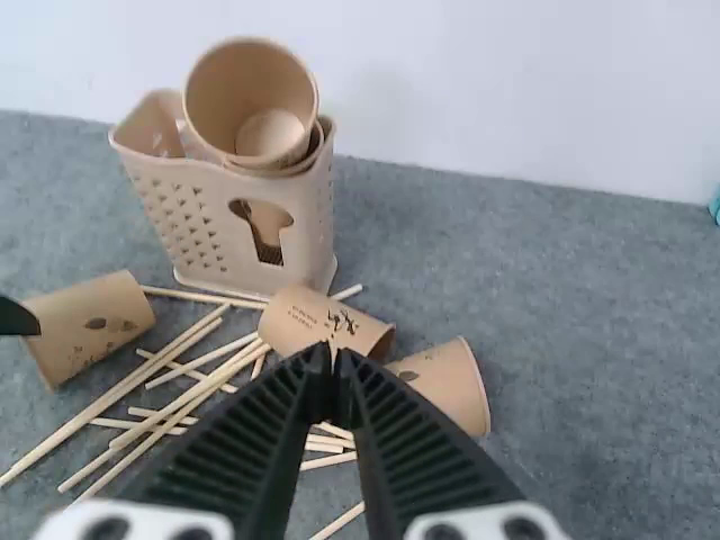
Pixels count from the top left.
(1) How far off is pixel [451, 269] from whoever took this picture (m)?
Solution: 0.482 metres
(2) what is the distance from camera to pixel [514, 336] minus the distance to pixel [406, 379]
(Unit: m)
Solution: 0.093 metres
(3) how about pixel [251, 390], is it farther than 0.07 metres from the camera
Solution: Yes
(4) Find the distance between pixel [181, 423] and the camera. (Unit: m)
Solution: 0.383 metres
